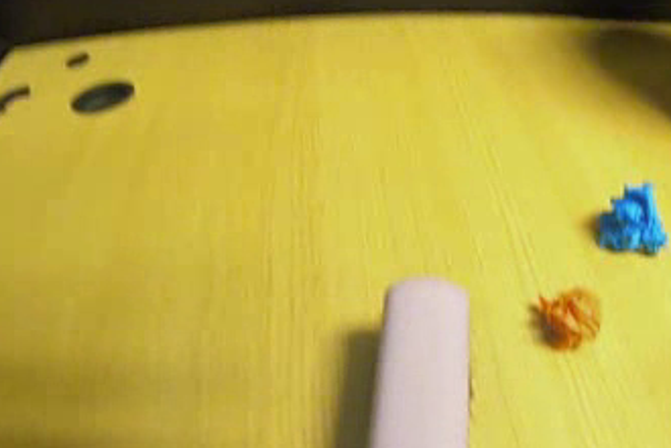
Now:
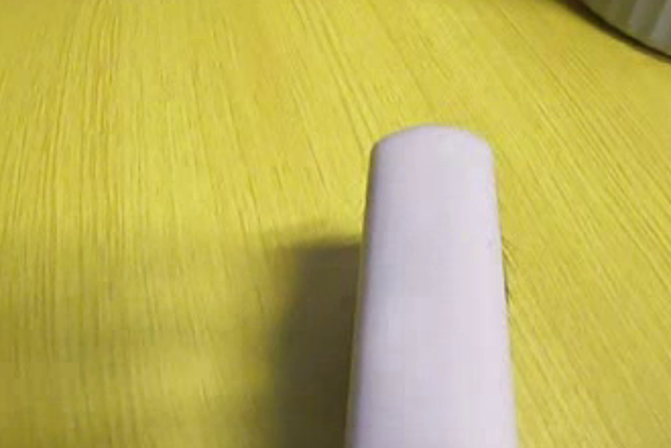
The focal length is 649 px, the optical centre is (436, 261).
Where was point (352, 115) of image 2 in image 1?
[511, 205]
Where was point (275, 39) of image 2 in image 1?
[451, 140]
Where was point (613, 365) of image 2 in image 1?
out of view
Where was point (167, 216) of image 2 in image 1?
[362, 266]
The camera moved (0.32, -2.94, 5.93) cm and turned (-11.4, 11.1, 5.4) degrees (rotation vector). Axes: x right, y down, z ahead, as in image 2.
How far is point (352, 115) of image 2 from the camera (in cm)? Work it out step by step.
In image 1: (511, 205)
Lens distortion: too large to triangulate
Depth ≈ 24.9 cm
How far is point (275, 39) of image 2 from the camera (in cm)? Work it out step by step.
In image 1: (451, 140)
Lens distortion: too large to triangulate
Depth ≈ 27.0 cm
